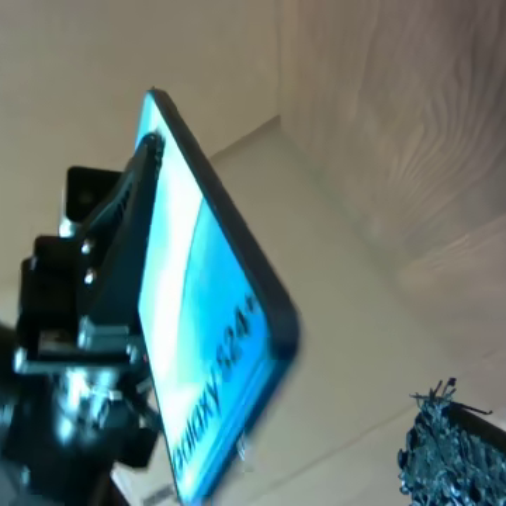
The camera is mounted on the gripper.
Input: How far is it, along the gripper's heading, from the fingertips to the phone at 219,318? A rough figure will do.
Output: 3 centimetres ahead.
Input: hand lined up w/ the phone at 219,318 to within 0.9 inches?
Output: yes
